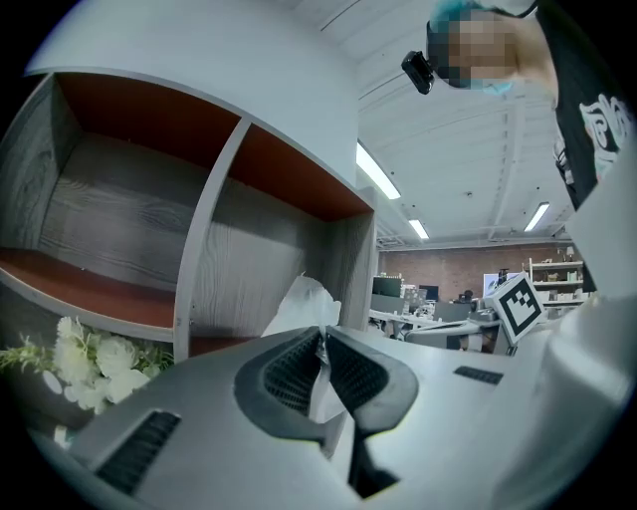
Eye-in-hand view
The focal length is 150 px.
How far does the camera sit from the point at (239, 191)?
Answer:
around 22.7 cm
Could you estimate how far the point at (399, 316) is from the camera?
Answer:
around 176.5 cm
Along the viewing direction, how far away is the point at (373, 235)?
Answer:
around 26.7 cm
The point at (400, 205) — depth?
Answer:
around 279.6 cm
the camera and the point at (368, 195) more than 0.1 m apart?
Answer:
yes
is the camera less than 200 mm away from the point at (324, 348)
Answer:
yes
